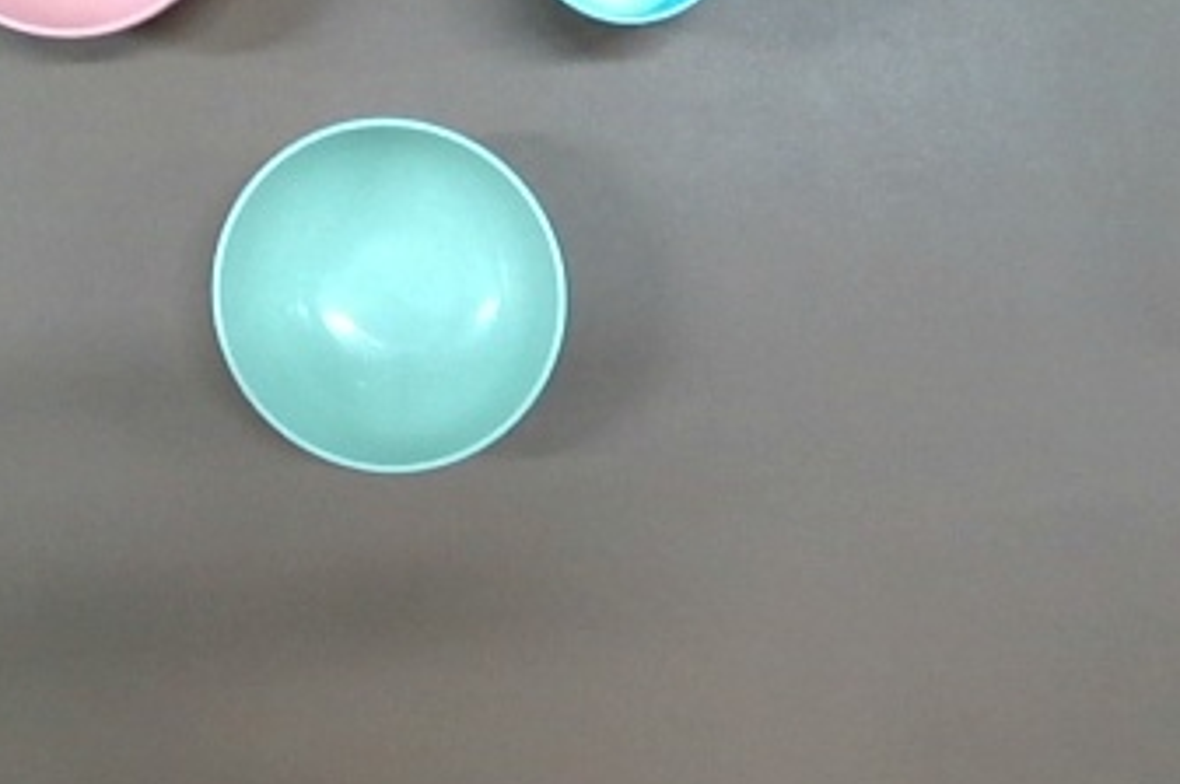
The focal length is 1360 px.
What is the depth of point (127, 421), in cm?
58.4
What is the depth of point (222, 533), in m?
0.595
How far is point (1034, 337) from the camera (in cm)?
56.7
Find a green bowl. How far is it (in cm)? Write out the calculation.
Position in the image: (386, 271)
Endpoints: (215, 295), (565, 295)
Size in pixels = 565 - 215 = 350 px
Physical size: about 13.7 cm
Depth = focal length * physical size / size in pixels = 1360 * 13.7 / 350 = 53.2 cm
